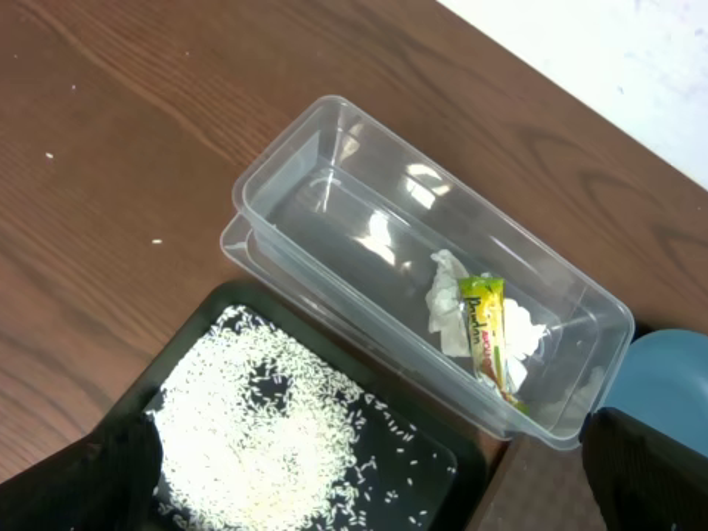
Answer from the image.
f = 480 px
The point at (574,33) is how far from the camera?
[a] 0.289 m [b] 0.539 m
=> [b]
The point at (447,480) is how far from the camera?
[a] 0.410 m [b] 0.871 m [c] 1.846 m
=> [a]
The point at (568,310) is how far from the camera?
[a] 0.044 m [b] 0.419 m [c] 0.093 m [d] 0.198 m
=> [b]
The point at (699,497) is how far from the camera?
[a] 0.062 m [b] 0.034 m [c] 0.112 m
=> [a]
